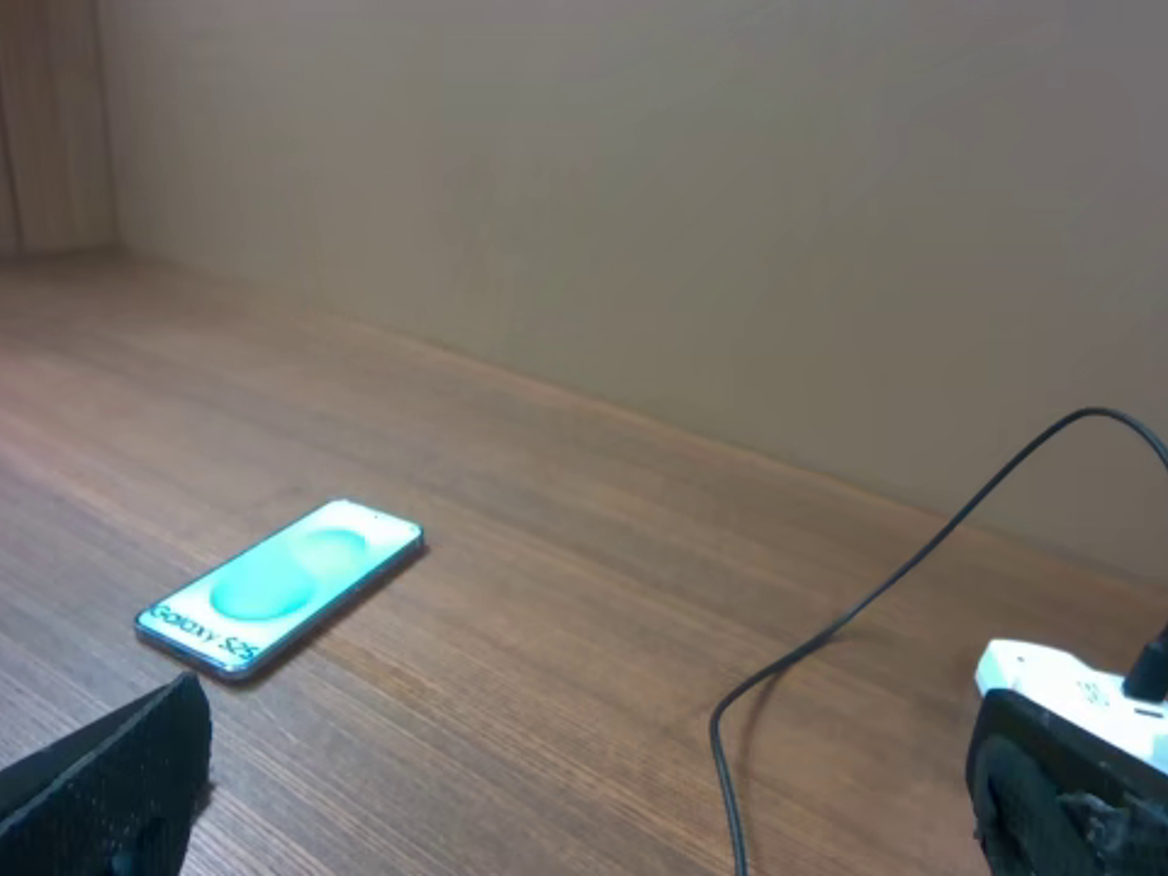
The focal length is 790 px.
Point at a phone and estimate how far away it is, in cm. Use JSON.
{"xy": [239, 616], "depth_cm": 36.9}
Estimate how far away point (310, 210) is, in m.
0.807
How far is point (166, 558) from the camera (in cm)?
41.8
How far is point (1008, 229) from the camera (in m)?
0.509
